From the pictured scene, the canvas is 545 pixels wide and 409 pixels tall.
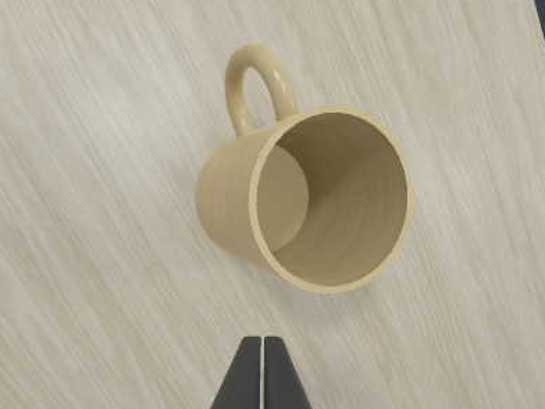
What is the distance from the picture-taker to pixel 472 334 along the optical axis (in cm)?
32.7

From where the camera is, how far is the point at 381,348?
0.964ft

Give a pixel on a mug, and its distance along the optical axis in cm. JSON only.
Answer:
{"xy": [305, 187], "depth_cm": 26.2}

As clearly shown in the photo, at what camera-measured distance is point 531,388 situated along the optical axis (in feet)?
1.17

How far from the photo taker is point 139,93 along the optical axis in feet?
0.74

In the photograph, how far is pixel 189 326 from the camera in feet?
0.79

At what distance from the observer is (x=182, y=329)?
238 millimetres

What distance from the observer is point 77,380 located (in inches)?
8.52

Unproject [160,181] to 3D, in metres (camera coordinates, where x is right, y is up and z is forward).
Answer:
(-0.063, 0.012, 0.232)

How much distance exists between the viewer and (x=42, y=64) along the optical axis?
0.21 meters
